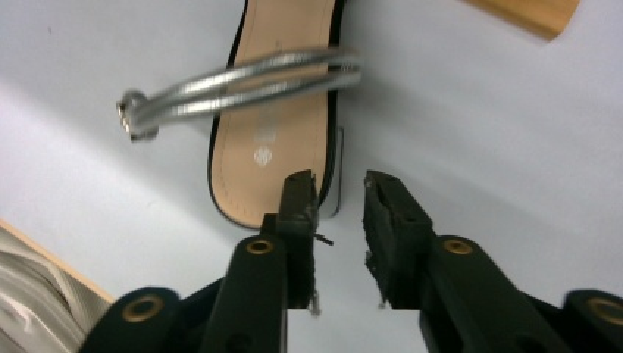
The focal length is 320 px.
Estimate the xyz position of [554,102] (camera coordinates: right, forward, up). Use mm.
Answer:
(130, 169, 39)

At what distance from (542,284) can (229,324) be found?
176mm

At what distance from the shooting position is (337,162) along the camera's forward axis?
0.589 ft

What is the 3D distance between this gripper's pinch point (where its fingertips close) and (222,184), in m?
0.052

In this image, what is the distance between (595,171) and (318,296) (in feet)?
0.523

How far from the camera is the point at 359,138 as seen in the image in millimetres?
179

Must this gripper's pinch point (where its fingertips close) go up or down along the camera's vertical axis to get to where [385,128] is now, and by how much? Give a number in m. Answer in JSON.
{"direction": "up", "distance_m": 0.033}

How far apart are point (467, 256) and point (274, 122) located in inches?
3.58

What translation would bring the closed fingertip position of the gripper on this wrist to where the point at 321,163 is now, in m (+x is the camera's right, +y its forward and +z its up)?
(-0.005, 0.018, 0.011)

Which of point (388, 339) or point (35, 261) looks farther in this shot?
point (35, 261)

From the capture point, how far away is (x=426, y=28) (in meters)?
0.179

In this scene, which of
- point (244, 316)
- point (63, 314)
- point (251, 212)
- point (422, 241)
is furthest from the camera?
point (63, 314)

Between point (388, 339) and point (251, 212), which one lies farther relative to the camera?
point (388, 339)

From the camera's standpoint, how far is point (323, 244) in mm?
177

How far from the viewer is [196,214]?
0.187 metres

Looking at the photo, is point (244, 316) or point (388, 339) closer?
point (244, 316)

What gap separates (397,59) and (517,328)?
15.9 centimetres

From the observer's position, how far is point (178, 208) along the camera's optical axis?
18.8 cm

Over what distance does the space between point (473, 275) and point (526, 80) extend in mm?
155

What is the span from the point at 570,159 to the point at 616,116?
3.1cm

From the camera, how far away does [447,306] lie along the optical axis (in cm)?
6.1

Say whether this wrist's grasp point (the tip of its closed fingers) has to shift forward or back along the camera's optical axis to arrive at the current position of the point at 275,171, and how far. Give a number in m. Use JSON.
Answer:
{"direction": "forward", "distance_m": 0.021}

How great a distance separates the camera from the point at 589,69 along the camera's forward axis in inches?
6.60

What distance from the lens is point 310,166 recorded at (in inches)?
5.15

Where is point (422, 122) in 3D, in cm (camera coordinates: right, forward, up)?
(6.1, 17.6, 2.9)

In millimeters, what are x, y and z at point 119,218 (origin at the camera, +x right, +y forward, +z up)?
(-115, 192, -26)

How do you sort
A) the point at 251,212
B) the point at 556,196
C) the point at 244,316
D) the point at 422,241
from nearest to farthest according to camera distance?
1. the point at 244,316
2. the point at 422,241
3. the point at 251,212
4. the point at 556,196
